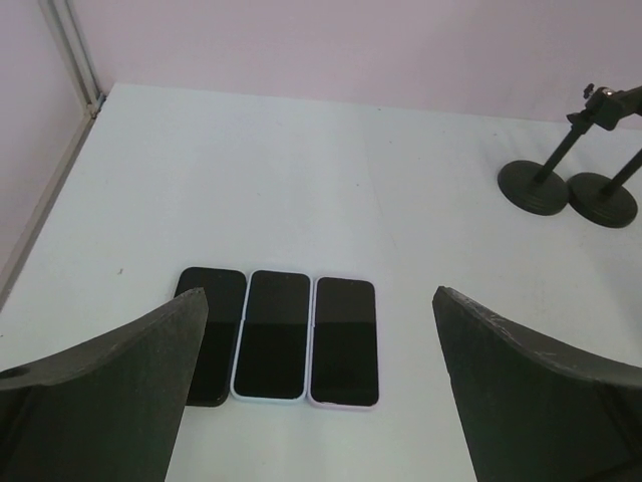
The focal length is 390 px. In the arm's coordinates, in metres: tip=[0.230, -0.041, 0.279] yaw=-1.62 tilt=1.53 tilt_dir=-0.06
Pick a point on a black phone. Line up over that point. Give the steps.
Black phone: pixel (224, 285)
Where the gripper would land: (288, 440)
Gap right in the picture ≈ -0.081 m
Gap up in the picture ≈ 0.158 m
Picture right, in the arm's axes = (cos(yaw), sin(yaw)) = (cos(-1.62), sin(-1.62)) = (-0.049, -0.999)
Picture up, in the arm's axes = (-sin(yaw), cos(yaw)) = (0.999, -0.049)
Move = gap right · picture right + gap up · picture up = -0.081 · (-0.049, -0.999) + 0.158 · (0.999, -0.049) = (0.162, 0.073) m
New position = tip + move = (0.230, -0.041) + (0.162, 0.073) = (0.392, 0.032) m
Distance to move = √(0.162² + 0.073²) = 0.178 m
Lined up before moving (within 0.02 m)? 0.178 ≥ 0.02, so no
